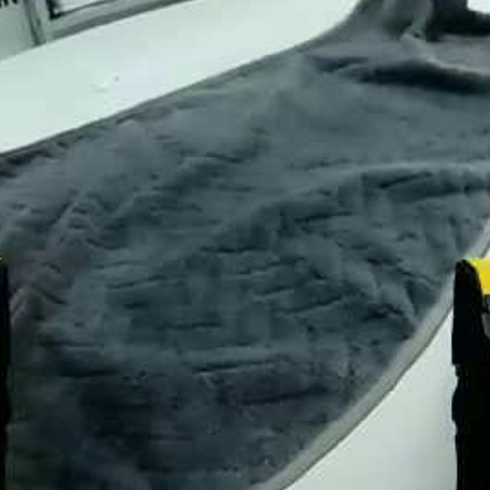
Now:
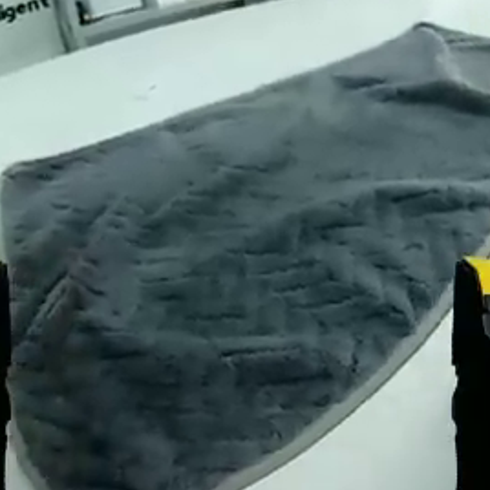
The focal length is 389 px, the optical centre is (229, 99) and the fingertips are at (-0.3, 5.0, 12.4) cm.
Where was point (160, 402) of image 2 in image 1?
[129, 427]
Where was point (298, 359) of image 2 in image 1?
[287, 373]
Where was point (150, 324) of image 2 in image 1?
[117, 336]
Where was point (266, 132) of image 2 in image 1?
[233, 119]
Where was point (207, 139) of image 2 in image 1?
[171, 129]
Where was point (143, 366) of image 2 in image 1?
[109, 386]
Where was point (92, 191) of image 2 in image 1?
[54, 187]
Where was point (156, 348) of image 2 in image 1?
[124, 365]
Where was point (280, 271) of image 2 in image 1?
[259, 270]
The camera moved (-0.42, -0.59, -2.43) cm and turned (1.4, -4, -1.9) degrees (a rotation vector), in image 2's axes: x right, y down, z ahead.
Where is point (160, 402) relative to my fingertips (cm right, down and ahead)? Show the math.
In image 1: (129, 427)
Lens distortion: too large to triangulate
Depth ~ 12.5 cm
Right of the camera ~ -2.9 cm
Down from the camera ~ 12.7 cm
From the fingertips = (right, down, depth) - fingertips = (-2.9, 12.7, 12.5) - (-0.3, 5.0, 12.4) = (-2.6, 7.7, 0.1) cm
Would the fingertips close on that exact spot? no
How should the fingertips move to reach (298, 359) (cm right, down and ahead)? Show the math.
In image 1: (287, 373)
Lens distortion: large, but it has little effect on this depth
Without the rotation = (287, 373) rotated by (-1.4, 4, 1.9) degrees = (307, 393)
Shift in y = 393 - 359 = 34 px
Pixels from centre = 393 - 99 = 294 px
Depth = (focal length * move down - pixels from centre * move ahead) / shift = (389 * (-0.59) - 294 * (-2.43)) / 34 = (-229.51 - (-714.42)) / 34 = 484.91 / 34 = 14.3 cm
Right of the camera ~ 3.1 cm
Down from the camera ~ 11.6 cm
From the fingertips = (right, down, depth) - fingertips = (3.1, 11.6, 14.3) - (-0.3, 5.0, 12.4) = (3.4, 6.6, 1.9) cm
Would the fingertips close on that exact spot? no
